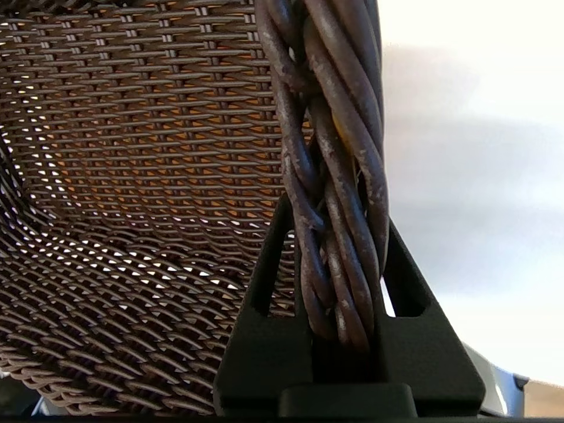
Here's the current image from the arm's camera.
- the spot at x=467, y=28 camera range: 28.2 cm
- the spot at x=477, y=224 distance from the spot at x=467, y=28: 15.0 cm
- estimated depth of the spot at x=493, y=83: 28.6 cm
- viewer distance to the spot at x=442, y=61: 29.1 cm
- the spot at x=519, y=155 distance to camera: 29.0 cm
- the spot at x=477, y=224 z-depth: 31.2 cm
